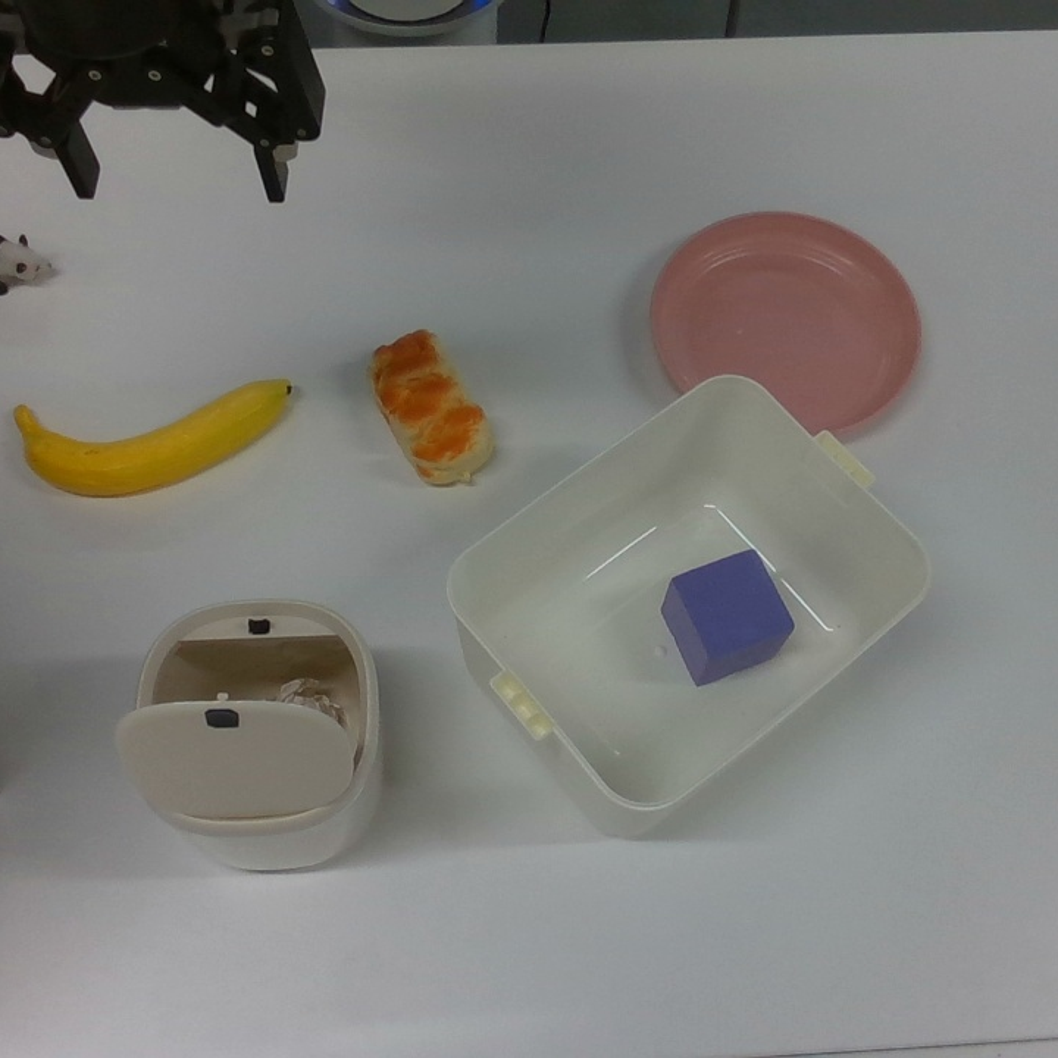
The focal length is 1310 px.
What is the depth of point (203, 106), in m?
0.566
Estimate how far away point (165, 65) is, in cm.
54.9
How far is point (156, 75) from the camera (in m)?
0.547
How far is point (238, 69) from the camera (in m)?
0.582
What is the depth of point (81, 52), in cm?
51.2
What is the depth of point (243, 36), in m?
0.545
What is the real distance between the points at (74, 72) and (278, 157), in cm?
9.6
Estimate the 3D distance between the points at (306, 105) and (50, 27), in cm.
11.2
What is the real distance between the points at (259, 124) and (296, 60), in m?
0.035
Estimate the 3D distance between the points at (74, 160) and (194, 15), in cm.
11.9
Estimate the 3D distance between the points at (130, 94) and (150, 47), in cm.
5.8
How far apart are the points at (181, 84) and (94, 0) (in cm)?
6.6
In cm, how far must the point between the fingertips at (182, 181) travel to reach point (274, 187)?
5.0
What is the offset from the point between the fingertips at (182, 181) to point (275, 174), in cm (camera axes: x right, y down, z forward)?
4.8, 0.1, -1.7
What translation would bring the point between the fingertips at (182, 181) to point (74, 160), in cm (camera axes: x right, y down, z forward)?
-4.4, -0.3, -2.6
